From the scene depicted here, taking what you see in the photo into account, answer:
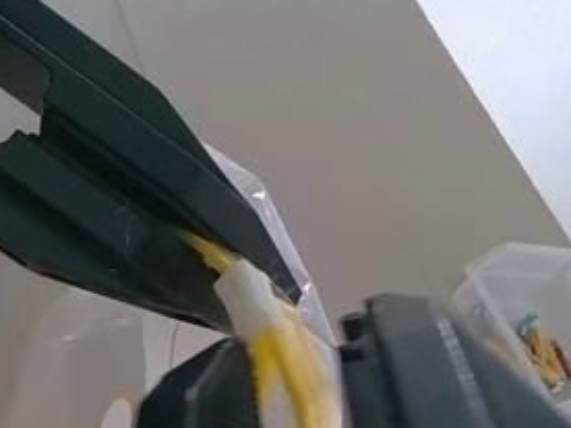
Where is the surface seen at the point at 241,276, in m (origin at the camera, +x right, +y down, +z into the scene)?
(-0.007, 0.010, 0.127)

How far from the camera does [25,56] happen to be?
0.129 metres

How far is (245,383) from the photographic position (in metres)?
0.095

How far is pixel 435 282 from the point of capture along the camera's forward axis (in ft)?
1.818

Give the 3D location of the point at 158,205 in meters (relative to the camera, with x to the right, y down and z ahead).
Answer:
(-0.020, -0.001, 0.129)

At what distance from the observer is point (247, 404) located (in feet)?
0.298

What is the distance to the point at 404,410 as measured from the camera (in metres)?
0.070

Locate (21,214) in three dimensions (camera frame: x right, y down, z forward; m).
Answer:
(-0.041, 0.000, 0.124)

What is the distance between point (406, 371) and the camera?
0.074 meters

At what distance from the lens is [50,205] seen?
0.123 meters

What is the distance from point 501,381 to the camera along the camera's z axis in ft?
0.243

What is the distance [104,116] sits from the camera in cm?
12.8
